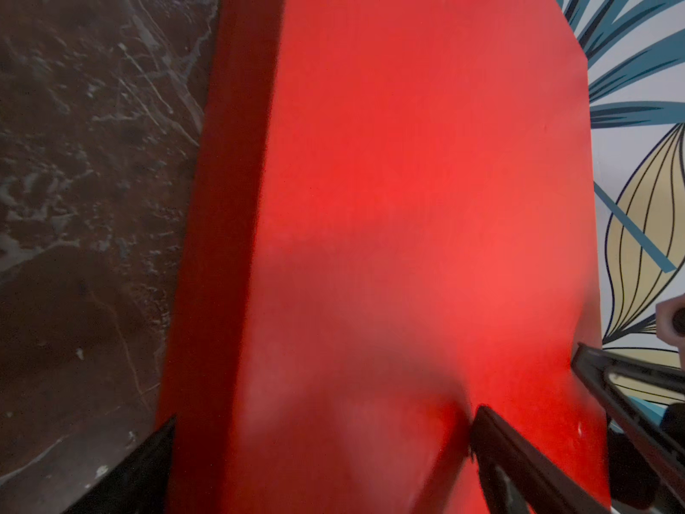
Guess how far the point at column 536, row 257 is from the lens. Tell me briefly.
15.2 cm, roughly.
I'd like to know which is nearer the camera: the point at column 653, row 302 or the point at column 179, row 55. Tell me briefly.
Pretty sure it's the point at column 179, row 55.
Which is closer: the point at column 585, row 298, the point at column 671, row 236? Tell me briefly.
The point at column 585, row 298 is in front.
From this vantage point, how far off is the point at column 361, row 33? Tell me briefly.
7.5 cm, roughly.
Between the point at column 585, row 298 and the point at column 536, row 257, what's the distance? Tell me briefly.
Just about 8.8 cm.
